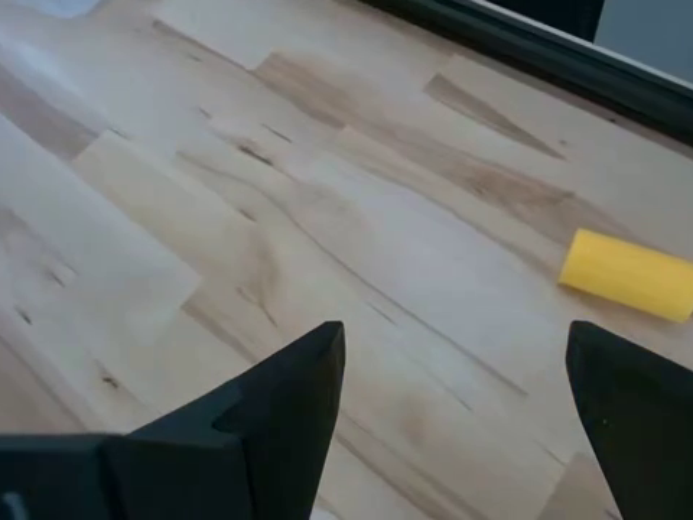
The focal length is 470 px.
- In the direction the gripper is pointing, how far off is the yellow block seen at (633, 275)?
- The forward distance from the fingertips along the tool axis to the yellow block seen at (633, 275) is 11.3cm.
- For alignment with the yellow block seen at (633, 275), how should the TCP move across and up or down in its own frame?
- To center the yellow block seen at (633, 275) on the tool axis, the gripper moves 9.5cm to the right and 2.9cm down.
